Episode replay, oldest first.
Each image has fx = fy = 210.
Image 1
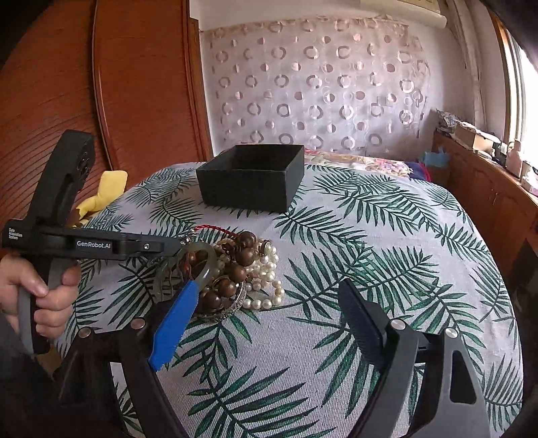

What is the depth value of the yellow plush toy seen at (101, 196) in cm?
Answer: Somewhere near 50.9 cm.
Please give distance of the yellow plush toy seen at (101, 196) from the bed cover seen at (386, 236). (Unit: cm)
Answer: About 75.3 cm.
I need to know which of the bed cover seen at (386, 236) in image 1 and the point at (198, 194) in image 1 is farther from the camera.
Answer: The point at (198, 194) in image 1 is deeper.
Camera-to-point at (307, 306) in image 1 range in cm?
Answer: Estimated at 15.3 cm.
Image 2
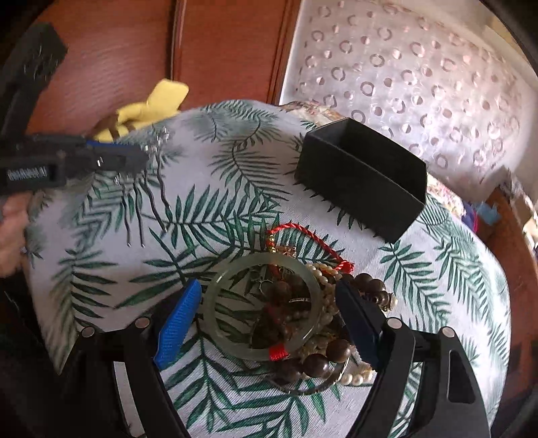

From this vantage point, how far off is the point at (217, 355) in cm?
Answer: About 10.3 cm from the camera.
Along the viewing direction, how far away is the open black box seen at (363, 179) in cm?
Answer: That's 16.4 cm.
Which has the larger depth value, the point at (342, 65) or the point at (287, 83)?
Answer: The point at (287, 83) is farther.
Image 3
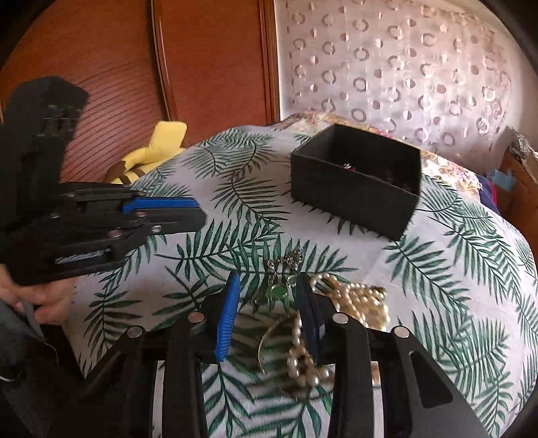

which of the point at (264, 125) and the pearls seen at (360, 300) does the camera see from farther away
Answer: The more distant is the point at (264, 125).
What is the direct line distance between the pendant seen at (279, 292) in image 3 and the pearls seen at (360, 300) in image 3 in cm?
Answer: Best guess: 6.1 cm.
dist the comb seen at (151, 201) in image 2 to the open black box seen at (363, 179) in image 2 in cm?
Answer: Roughly 19.3 cm in a straight line.
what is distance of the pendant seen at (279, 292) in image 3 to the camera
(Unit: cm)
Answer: I'd estimate 15.3 cm.
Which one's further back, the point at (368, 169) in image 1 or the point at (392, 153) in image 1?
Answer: The more distant is the point at (392, 153) in image 1.
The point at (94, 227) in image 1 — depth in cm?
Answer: Its depth is about 28.5 cm.
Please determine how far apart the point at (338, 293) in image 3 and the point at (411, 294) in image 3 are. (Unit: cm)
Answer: Approximately 6.9 cm.
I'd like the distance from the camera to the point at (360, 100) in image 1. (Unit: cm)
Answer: Somewhere near 157.4 cm.
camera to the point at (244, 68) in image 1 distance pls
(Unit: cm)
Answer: Roughly 169.5 cm from the viewpoint.
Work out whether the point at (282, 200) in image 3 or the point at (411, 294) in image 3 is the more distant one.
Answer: The point at (282, 200) in image 3 is the more distant one.
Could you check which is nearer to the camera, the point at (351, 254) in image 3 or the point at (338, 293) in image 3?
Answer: Closer: the point at (338, 293) in image 3
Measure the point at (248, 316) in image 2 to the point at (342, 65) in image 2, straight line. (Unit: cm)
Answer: Approximately 220.9 cm.
